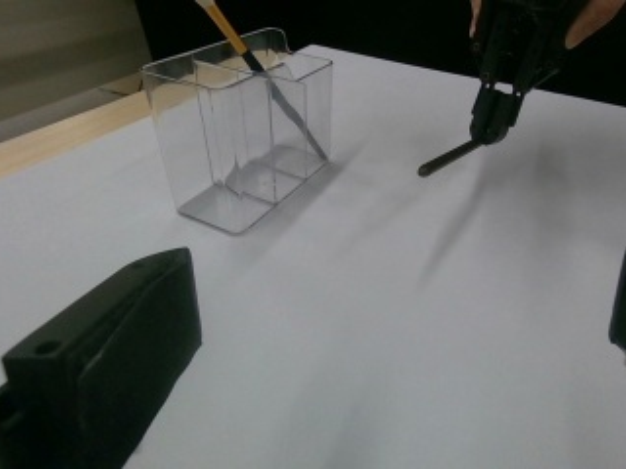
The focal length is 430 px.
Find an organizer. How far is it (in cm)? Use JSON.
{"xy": [241, 120], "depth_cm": 24.5}
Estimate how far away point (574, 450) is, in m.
0.187
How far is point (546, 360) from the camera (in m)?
0.224
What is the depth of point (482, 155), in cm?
40.1
